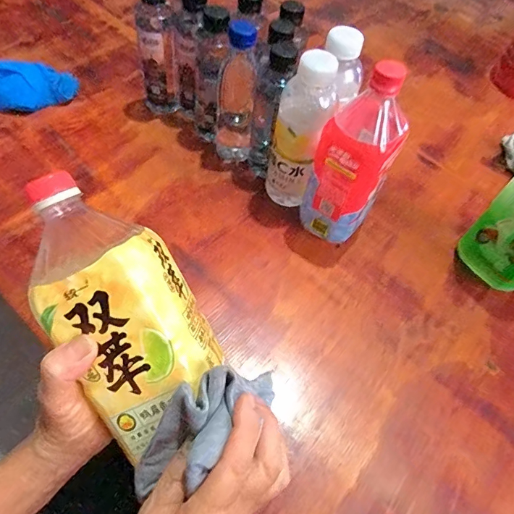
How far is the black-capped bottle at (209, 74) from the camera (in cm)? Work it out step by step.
Edges: (215, 5), (205, 140)
True size ~ 18.6 cm
Size in the image = sqrt((215 - 205)**2 + (140 - 5)**2) = 135 px
Focal length ~ 410 px
Depth = focal length * true size / size in the image = 410 * 18.6 / 135 = 56.5 cm
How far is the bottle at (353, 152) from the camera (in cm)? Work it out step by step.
Edges: (400, 62), (312, 234)
True size ~ 22.0 cm
Size in the image = sqrt((400 - 312)**2 + (234 - 62)**2) = 193 px
Depth = focal length * true size / size in the image = 410 * 22.0 / 193 = 46.7 cm
